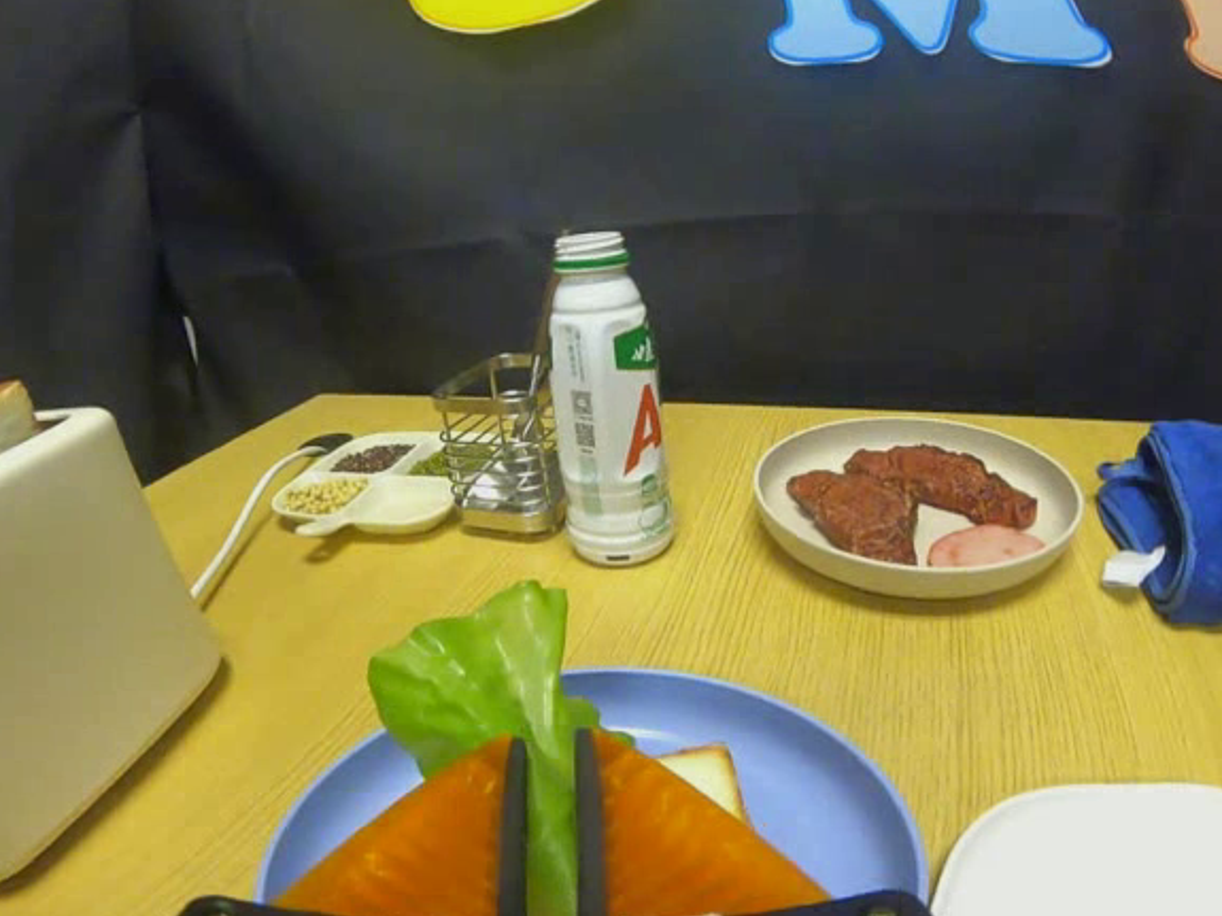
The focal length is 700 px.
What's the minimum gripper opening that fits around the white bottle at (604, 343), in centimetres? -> 5.4 centimetres
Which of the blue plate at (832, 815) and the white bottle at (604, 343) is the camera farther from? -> the white bottle
